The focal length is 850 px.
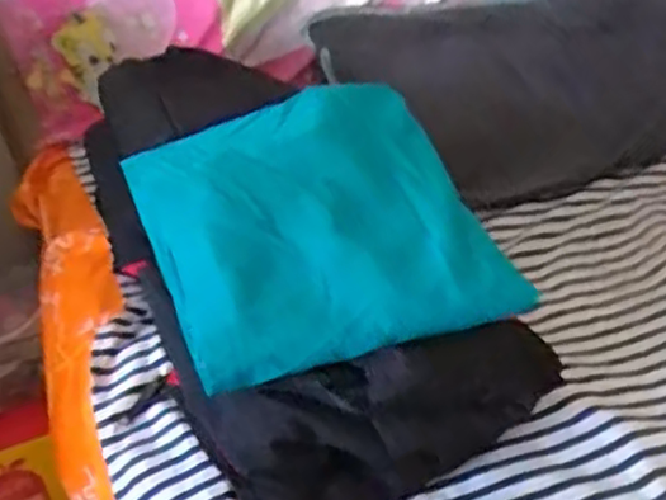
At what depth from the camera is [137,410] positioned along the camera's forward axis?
29.52 inches

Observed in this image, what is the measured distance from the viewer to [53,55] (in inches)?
41.56

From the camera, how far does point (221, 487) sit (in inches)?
26.14

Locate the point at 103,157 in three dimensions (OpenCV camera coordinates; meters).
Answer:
(-0.274, -0.110, 1.014)

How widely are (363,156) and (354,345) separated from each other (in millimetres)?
214

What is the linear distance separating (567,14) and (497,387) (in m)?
0.78

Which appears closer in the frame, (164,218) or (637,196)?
(164,218)

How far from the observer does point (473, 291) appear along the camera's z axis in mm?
647

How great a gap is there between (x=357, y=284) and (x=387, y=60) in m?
0.68

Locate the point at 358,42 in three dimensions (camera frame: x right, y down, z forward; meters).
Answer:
(0.037, -0.299, 1.228)

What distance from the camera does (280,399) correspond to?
614 millimetres

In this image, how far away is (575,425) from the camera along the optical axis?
715mm

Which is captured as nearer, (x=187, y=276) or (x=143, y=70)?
(x=187, y=276)

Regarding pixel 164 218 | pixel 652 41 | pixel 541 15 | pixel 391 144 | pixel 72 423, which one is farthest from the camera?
pixel 541 15

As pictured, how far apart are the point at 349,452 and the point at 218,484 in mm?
110

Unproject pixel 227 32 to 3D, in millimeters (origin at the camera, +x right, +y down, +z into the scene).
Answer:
(-143, -295, 1153)

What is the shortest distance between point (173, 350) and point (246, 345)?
0.20 metres

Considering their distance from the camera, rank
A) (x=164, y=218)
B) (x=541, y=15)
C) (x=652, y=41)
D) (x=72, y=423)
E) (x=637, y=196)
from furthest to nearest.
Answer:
(x=541, y=15) > (x=652, y=41) > (x=637, y=196) > (x=72, y=423) > (x=164, y=218)

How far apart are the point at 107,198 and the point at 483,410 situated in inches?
23.59

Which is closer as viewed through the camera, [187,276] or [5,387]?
[187,276]

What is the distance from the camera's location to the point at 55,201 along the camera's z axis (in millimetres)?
1014

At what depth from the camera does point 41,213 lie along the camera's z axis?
98.0 cm

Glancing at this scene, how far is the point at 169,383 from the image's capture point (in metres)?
0.76
